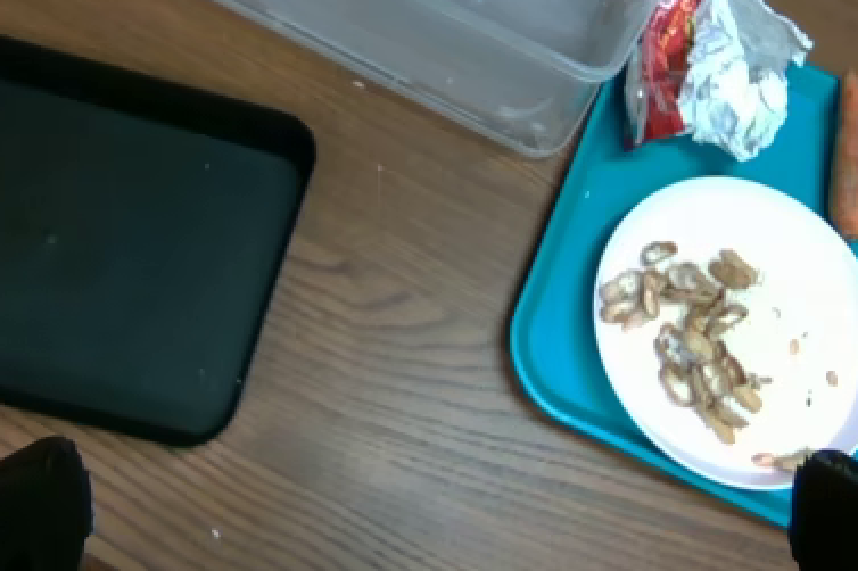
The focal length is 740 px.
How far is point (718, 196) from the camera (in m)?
0.465
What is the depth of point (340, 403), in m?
0.404
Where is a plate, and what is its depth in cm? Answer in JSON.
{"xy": [809, 340], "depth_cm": 45.0}
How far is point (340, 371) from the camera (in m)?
0.410
